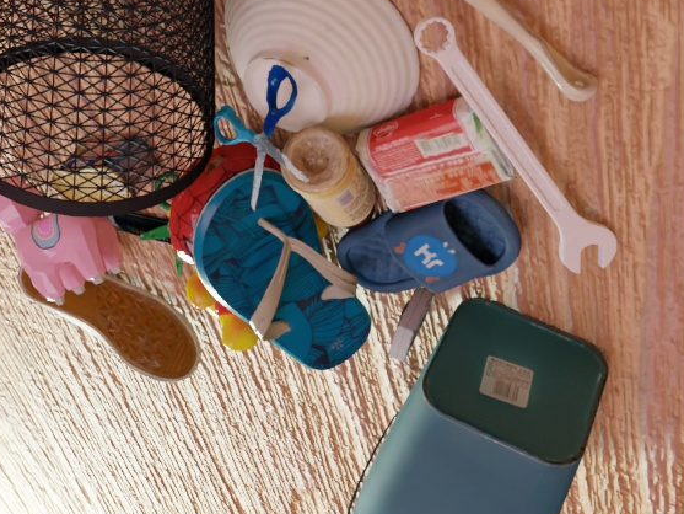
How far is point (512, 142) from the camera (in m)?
0.878
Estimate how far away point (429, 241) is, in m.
0.983
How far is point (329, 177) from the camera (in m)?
0.927
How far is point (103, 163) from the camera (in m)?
1.109
